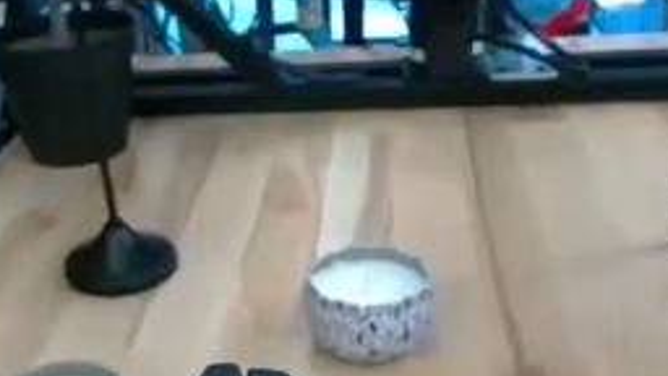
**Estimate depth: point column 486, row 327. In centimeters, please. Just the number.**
43.8

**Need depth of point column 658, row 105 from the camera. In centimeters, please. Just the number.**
69.9

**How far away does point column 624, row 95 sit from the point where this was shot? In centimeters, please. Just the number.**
71.4

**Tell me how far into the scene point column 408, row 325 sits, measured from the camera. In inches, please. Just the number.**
15.9

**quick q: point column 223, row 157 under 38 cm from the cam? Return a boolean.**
False

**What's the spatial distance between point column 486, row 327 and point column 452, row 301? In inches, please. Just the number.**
1.1

